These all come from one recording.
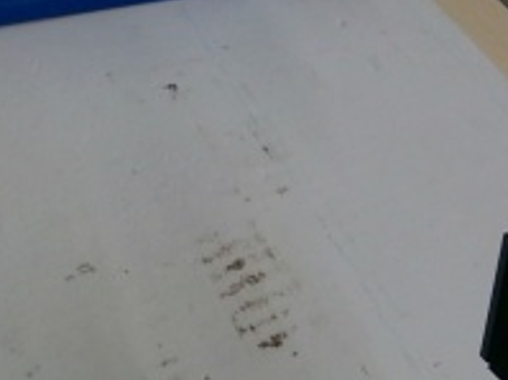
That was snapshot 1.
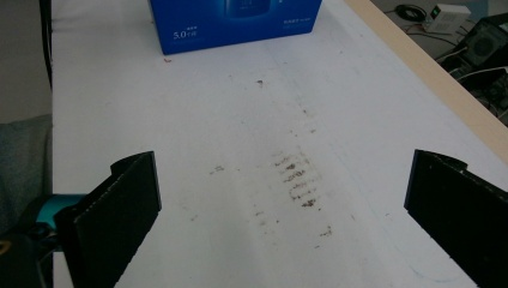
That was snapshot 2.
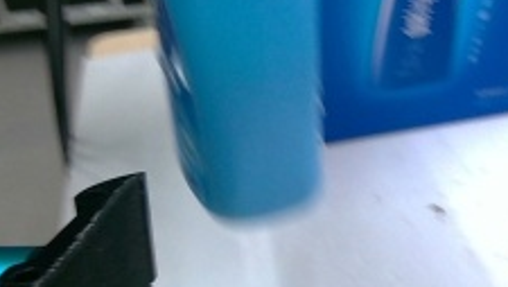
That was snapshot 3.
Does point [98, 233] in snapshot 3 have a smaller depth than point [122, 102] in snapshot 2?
yes

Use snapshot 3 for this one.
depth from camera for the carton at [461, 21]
0.342 metres

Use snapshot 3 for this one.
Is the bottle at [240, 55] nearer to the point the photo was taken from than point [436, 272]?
yes

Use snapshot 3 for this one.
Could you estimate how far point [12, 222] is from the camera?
1.250 metres

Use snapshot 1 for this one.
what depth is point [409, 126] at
0.399 metres

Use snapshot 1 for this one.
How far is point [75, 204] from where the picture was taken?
0.301 metres

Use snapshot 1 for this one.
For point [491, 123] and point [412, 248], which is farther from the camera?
point [491, 123]

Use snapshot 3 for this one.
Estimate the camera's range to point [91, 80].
0.504 metres

